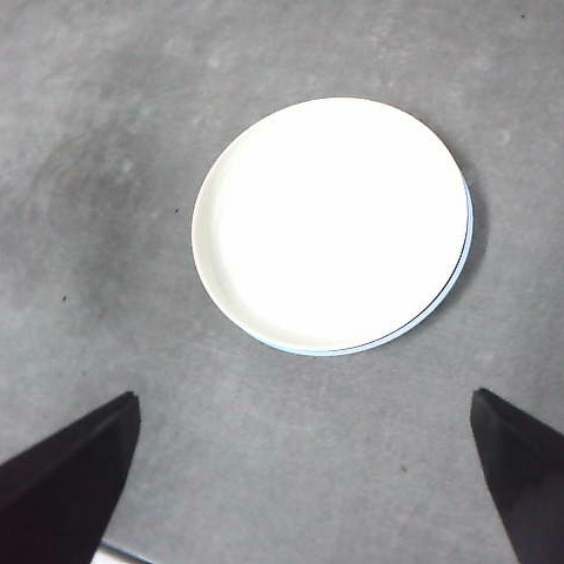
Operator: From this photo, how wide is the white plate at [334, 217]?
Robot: About 20.4 cm
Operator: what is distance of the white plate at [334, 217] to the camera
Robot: About 41.7 cm
